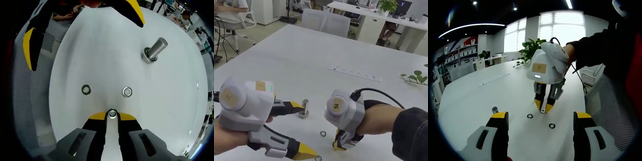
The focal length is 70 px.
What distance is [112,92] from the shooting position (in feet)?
0.429

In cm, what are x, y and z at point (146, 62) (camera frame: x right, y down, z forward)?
(8.3, -4.4, 14.0)

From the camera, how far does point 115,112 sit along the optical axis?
4.85 inches

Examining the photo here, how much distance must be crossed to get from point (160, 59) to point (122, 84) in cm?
12.5

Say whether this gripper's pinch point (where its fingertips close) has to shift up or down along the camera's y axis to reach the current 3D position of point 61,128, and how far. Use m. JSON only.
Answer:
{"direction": "down", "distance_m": 0.054}

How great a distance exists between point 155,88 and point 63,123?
22.4 centimetres

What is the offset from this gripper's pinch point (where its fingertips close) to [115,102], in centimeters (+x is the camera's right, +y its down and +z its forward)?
(0.7, -2.4, 0.2)

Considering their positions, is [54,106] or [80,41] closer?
[54,106]

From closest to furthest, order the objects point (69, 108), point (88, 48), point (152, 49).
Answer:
point (152, 49)
point (69, 108)
point (88, 48)

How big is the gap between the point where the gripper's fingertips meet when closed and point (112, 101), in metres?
0.026

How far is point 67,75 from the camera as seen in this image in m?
0.137

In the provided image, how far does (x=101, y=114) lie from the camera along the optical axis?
95 millimetres

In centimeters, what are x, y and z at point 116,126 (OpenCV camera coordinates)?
(1.4, 8.8, 12.0)

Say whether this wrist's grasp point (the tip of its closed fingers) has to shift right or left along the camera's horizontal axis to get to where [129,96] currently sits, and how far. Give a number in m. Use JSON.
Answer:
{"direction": "right", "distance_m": 0.033}

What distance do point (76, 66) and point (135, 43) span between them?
0.150 m

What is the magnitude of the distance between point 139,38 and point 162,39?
8.8 cm

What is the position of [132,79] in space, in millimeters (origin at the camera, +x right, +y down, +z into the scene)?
(45, -5, 134)

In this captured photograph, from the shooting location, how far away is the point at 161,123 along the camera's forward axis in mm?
117

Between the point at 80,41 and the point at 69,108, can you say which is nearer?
the point at 69,108

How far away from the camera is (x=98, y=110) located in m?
0.126

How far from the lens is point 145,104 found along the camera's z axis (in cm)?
12.6

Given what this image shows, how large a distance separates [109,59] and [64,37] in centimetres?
17.4

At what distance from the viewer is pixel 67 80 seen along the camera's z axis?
136 mm

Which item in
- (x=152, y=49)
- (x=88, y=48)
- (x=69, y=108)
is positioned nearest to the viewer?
(x=152, y=49)

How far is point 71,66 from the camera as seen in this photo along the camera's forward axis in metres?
0.140

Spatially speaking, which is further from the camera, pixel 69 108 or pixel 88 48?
pixel 88 48

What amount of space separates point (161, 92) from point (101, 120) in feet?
0.461
